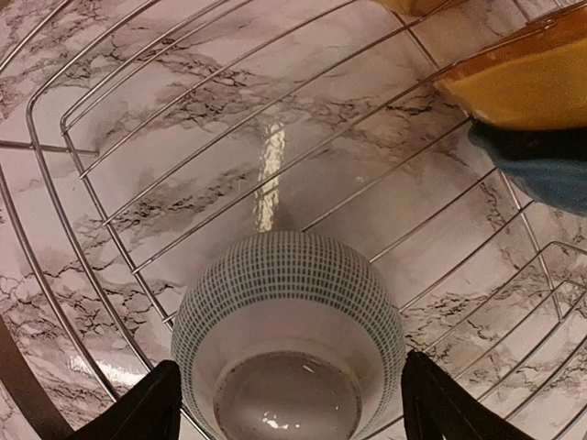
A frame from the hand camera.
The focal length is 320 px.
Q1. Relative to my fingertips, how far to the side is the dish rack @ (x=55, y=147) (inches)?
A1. Probably 6.2 in left.

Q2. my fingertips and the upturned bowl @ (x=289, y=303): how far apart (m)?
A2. My estimate: 0.025 m.

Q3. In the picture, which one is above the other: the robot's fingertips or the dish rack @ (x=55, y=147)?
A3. In the picture, the dish rack @ (x=55, y=147) is above the robot's fingertips.

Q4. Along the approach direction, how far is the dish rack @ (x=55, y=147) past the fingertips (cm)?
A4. Approximately 11.5 cm.

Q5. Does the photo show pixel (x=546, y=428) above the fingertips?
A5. No.

